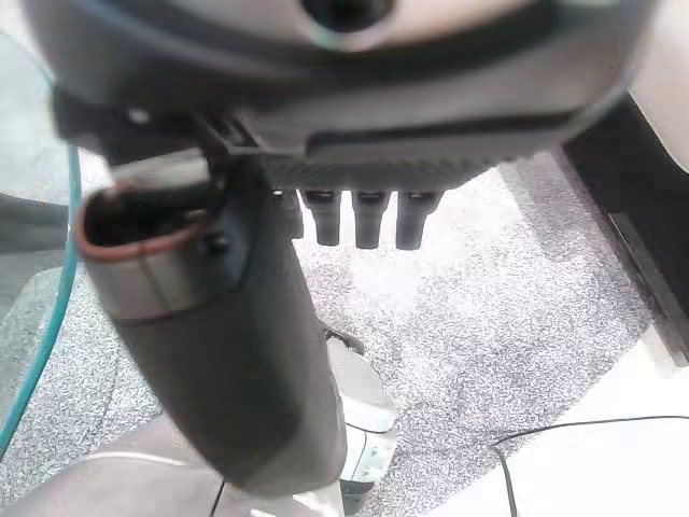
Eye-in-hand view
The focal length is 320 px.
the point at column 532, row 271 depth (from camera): 63.5 cm
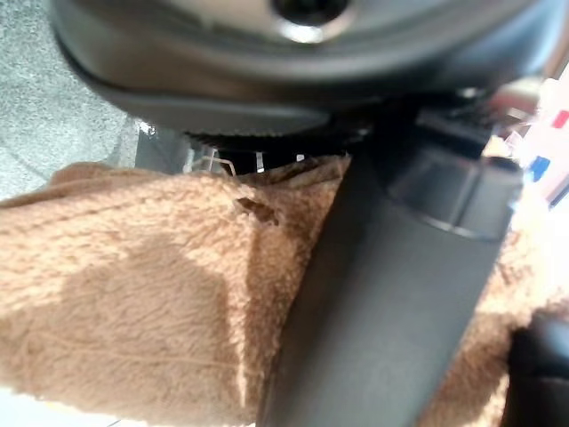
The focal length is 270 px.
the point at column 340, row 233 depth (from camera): 6.5 cm
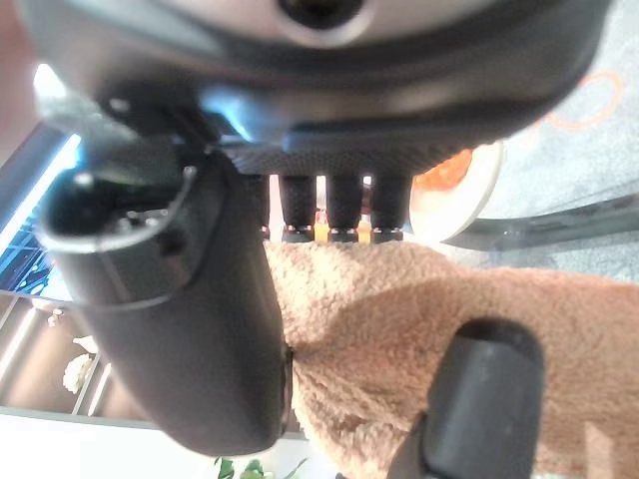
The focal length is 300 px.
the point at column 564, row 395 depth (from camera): 8.7 cm
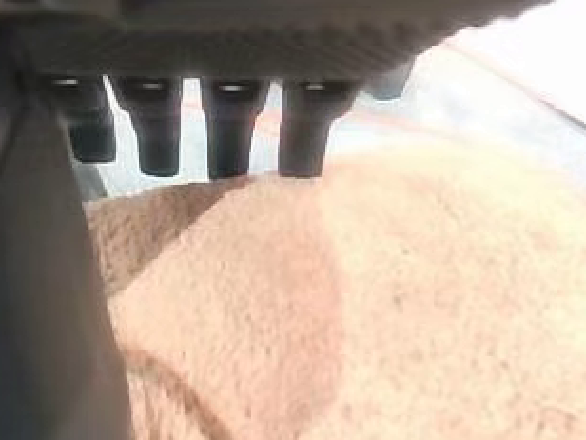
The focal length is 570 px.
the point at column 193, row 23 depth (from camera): 6.0 cm
